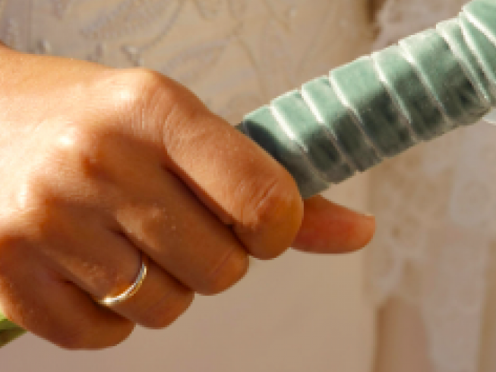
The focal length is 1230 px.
| the silver wedding ring @ column 127, row 290 z-depth | 38.0 centimeters. |
| depth at the point at column 42, row 364 | 54.8 centimeters. |
| depth at the point at column 316, row 228 | 42.2 centimeters. |
